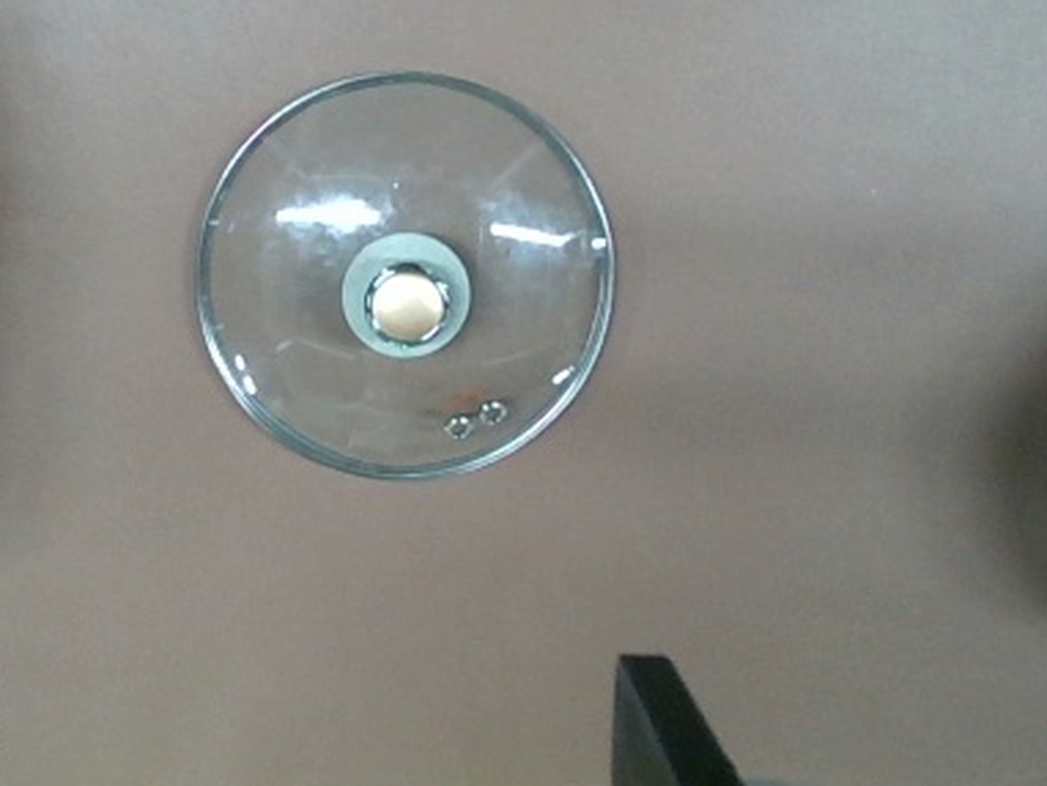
Am I right that the lid located at [407, 236] is wider than 60 cm? No
